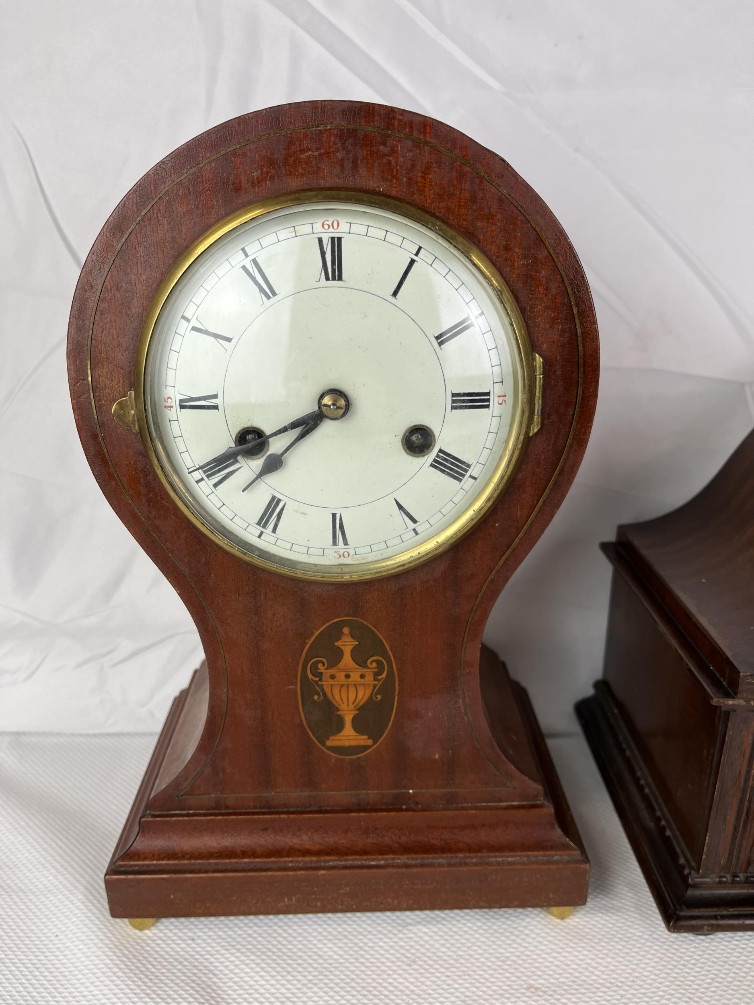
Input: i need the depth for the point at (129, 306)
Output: Around 15.1 inches
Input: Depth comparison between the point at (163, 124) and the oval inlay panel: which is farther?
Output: The point at (163, 124)
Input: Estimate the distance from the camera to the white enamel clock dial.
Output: Around 15.3 inches
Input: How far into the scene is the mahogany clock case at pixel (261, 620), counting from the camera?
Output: Around 16.5 inches
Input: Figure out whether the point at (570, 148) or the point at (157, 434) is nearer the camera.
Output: The point at (157, 434)
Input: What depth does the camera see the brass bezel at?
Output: Around 15.7 inches
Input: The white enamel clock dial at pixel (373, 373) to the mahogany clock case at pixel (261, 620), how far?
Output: Around 3.5 inches
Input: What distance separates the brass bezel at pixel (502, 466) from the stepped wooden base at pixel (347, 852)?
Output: Around 5.6 inches
